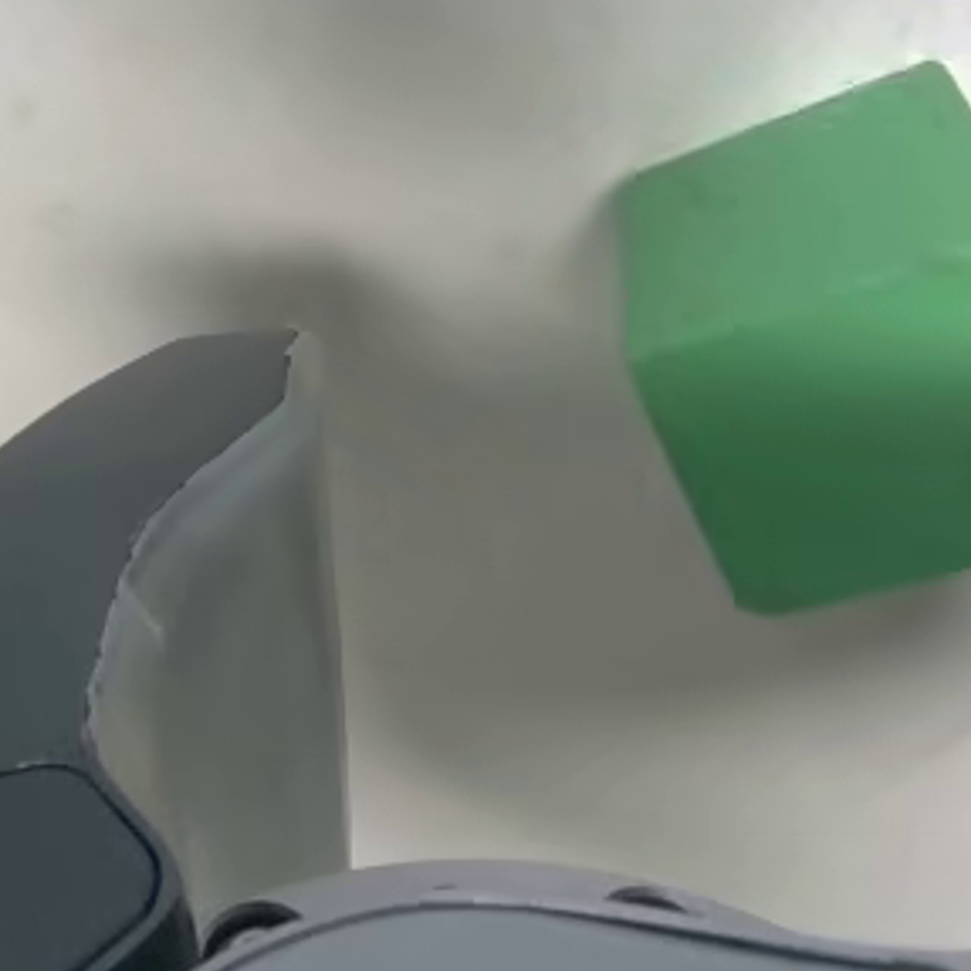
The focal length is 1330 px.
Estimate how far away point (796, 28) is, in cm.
14.8
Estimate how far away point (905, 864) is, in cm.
23.3
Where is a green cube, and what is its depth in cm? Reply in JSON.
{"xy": [854, 336], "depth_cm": 12.6}
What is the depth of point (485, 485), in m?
0.196
